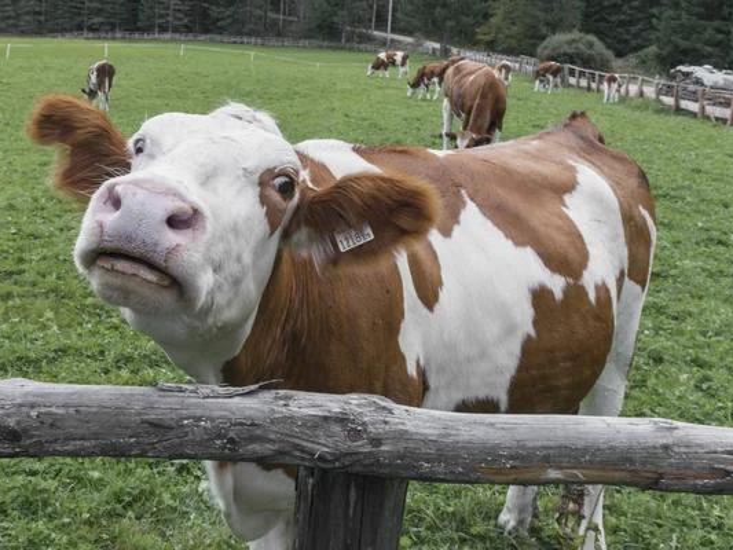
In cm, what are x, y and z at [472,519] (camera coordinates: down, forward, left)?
(145, 463, -63)

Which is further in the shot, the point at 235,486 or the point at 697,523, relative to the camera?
the point at 697,523

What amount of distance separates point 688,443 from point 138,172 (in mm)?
1694

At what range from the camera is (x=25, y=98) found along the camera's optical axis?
20134 millimetres

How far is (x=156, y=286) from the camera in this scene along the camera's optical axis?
2146 mm

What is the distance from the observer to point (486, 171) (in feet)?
13.6

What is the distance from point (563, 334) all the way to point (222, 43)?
2850 inches

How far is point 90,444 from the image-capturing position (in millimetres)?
1895

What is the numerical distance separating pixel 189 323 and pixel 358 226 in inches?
30.3

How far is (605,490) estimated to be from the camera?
16.2 feet

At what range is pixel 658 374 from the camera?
21.9 ft

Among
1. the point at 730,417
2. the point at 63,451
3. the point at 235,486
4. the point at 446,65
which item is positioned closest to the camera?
the point at 63,451

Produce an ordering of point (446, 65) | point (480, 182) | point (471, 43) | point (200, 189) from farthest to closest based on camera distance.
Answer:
point (471, 43) > point (446, 65) > point (480, 182) > point (200, 189)

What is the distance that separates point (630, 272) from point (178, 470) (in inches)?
117

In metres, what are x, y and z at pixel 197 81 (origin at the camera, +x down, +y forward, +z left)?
(-6.89, 27.76, 6.03)

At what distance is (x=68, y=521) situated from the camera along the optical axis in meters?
4.14

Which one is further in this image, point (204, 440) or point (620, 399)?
point (620, 399)

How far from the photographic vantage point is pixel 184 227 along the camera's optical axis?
214 cm

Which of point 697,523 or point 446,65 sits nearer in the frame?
point 697,523

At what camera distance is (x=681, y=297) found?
337 inches

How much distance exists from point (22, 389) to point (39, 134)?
4.71ft

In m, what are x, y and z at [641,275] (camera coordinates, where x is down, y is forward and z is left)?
(0.00, 4.75, -1.67)

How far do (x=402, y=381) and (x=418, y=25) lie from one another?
7229cm
